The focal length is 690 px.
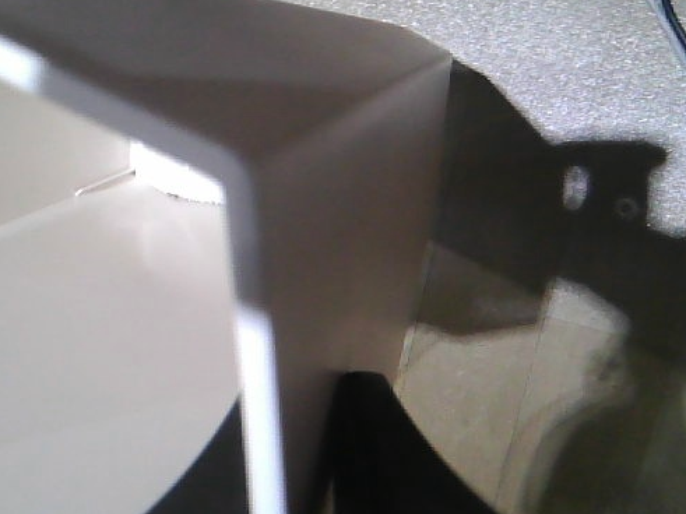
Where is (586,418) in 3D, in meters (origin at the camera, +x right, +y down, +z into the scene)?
(0.226, 0.151, 0.661)

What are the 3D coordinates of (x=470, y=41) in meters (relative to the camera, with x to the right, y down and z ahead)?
(0.115, -0.196, 0.633)

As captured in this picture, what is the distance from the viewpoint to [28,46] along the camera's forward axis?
88mm

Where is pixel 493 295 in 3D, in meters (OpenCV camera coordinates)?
(0.144, 0.037, 0.668)

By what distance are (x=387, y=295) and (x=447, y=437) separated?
53.2 cm

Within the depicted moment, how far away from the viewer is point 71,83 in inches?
3.30

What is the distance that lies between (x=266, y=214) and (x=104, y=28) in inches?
2.24

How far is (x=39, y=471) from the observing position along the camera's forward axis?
10.58 inches

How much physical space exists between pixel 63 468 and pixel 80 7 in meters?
0.206

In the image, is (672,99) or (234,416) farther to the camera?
(672,99)

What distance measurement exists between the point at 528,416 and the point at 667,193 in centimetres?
24.1

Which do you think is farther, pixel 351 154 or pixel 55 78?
pixel 351 154

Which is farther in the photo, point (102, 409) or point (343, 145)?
point (102, 409)

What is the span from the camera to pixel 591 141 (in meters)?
0.624

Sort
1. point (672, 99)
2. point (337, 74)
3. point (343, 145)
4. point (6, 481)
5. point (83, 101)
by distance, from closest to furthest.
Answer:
point (83, 101) → point (343, 145) → point (337, 74) → point (6, 481) → point (672, 99)

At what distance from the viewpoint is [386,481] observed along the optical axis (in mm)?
82

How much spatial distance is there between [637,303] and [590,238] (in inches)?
2.80

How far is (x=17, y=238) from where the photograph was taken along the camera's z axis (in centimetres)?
43.9

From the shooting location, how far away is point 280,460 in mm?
84

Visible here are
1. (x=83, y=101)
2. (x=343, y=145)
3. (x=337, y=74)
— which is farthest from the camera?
(x=337, y=74)

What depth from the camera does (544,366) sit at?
0.667 meters

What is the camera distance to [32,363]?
0.322 metres
